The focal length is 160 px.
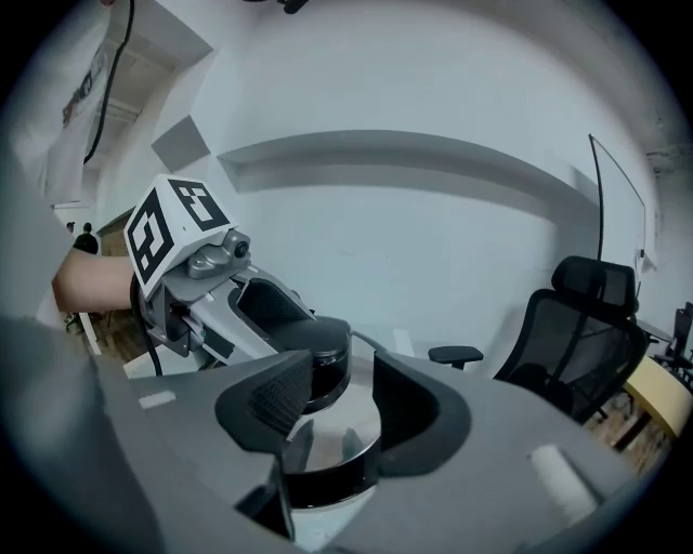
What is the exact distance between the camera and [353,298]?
69.4cm

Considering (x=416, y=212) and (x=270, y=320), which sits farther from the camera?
(x=416, y=212)

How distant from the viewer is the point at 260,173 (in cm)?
65.2

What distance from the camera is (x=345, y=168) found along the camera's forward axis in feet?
1.933

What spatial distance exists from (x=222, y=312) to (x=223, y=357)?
3.2 centimetres

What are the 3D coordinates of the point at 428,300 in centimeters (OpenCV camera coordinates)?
(35.2, 10.7, 64.1)

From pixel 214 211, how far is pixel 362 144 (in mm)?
603

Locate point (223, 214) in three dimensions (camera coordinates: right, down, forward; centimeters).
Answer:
(-11.0, -5.5, 12.5)

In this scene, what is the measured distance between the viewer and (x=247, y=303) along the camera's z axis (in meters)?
0.156

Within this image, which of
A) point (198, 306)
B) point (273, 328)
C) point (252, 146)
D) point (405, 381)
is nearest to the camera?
point (405, 381)

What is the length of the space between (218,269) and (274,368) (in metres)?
0.090

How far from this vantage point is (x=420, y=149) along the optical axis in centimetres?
48.4

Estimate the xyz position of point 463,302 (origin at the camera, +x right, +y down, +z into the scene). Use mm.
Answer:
(517, 119, 614)

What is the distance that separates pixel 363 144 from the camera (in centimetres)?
50.6

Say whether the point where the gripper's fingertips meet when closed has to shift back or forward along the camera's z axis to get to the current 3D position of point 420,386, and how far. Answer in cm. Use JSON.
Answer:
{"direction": "back", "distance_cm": 5.1}

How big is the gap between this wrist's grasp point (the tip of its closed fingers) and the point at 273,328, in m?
0.080

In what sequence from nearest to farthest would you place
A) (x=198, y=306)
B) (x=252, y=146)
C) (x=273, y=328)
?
(x=198, y=306), (x=273, y=328), (x=252, y=146)

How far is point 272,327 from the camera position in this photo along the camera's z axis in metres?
0.155

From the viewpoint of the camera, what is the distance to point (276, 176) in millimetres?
643

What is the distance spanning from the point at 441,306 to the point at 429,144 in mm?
630

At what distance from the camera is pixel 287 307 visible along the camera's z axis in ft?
0.569

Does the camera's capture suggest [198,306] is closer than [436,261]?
Yes

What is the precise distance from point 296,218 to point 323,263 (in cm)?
22.9

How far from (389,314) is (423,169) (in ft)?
2.001

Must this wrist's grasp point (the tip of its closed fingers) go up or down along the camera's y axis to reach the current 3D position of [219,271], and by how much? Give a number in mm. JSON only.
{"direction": "up", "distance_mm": 56}

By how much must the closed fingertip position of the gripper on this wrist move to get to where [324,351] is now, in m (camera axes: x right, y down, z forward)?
(-0.008, 0.004, 0.008)
